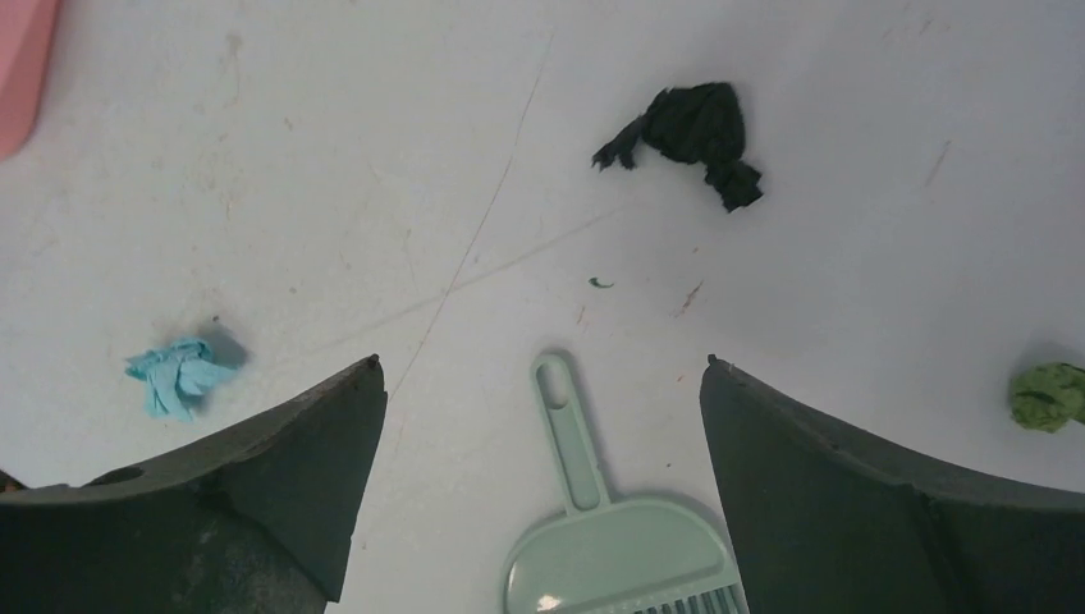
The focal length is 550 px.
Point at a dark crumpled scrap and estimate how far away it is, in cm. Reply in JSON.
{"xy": [691, 128], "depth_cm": 27.2}
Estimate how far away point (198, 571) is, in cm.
6.9
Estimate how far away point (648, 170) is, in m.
0.282
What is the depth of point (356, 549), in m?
0.286
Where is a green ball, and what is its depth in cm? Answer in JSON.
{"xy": [1045, 395], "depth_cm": 25.1}
